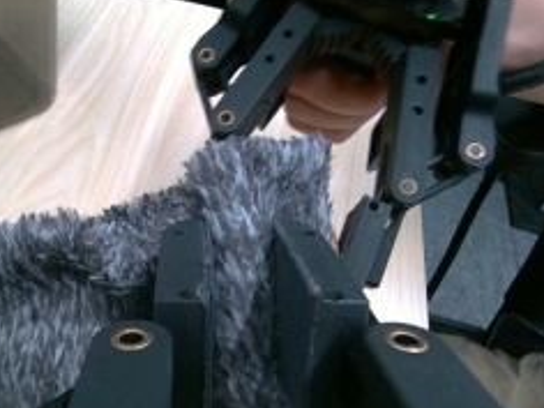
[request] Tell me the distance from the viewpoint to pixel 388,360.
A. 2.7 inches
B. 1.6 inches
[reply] A
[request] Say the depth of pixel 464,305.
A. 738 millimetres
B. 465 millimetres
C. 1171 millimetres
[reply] C
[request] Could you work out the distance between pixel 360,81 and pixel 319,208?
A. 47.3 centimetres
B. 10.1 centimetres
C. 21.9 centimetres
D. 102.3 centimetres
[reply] B
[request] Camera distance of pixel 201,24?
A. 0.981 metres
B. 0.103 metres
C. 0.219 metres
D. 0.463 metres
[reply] D
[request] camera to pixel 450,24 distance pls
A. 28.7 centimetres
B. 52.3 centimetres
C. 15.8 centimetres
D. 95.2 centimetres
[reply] C
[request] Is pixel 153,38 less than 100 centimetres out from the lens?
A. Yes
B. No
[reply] A
